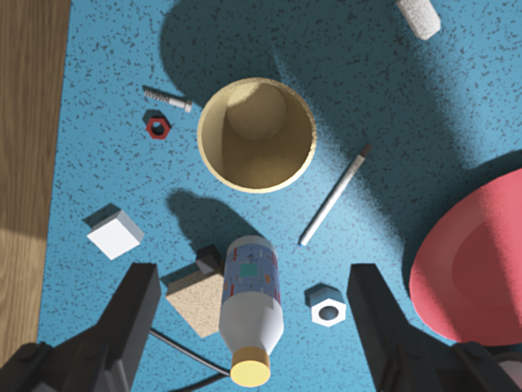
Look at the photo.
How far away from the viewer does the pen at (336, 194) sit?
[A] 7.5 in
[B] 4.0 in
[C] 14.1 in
[C]
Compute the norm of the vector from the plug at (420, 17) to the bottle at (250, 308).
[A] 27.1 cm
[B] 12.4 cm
[A]
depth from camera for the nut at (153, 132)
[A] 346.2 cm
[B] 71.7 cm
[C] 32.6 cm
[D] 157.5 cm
[C]
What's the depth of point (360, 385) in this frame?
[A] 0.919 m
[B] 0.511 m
[B]
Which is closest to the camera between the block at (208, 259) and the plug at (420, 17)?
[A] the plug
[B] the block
[A]
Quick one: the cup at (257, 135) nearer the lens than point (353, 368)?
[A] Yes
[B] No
[A]
